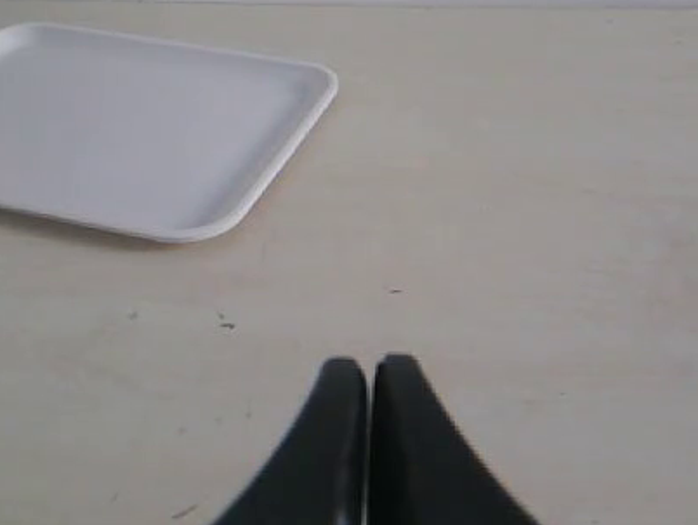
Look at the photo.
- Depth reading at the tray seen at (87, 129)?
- 20.5 inches
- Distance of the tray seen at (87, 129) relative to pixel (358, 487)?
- 18.5 inches
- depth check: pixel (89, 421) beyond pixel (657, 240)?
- no
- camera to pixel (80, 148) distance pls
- 19.9 inches
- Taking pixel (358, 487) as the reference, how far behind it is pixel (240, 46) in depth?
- 20.5 inches
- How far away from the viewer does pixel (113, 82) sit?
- 22.3 inches
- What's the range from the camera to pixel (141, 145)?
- 19.9 inches
